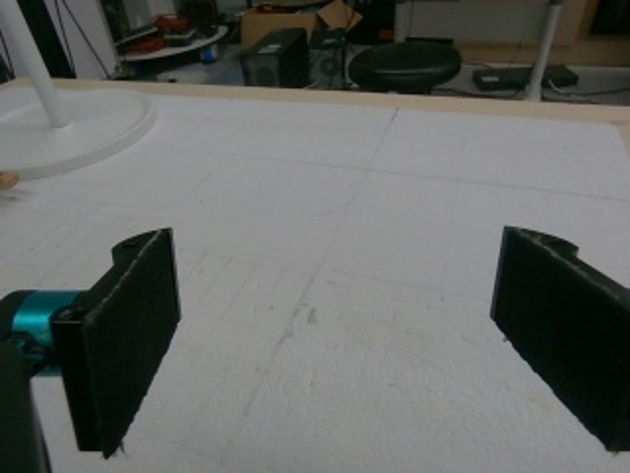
Which is closer: the point at (x=229, y=292), the point at (x=481, y=48)? Reply in plain English.

Of the point at (x=229, y=292) and the point at (x=481, y=48), the one in front from the camera's view is the point at (x=229, y=292).

Can you tell me whether the point at (x=453, y=363) or the point at (x=12, y=367) is closer to the camera? Reply in plain English.

Comparing the point at (x=453, y=363) with the point at (x=12, y=367), the nearer to the camera is the point at (x=12, y=367).

what depth is the point at (x=591, y=345) at
Give it in centimetres. No need to be exact. Reply in plain English.

The point at (x=591, y=345) has a depth from the camera of 8 cm.

What distance is there between the point at (x=229, y=292) and the point at (x=12, y=367) in centimetres? No need to be exact. Reply in plain English.

The direct distance between the point at (x=229, y=292) and the point at (x=12, y=367) works out to 21 cm.

Need the farther of the point at (x=128, y=308) and the point at (x=215, y=54) from the camera. Reply in plain English.

Of the two, the point at (x=128, y=308) and the point at (x=215, y=54), the farther is the point at (x=215, y=54).

Between the point at (x=453, y=363) and the point at (x=481, y=48), how far is it in centimetres? No need to be exact. Reply in plain English.

The Euclidean distance from the point at (x=481, y=48) to the point at (x=453, y=363) measures 243 cm.

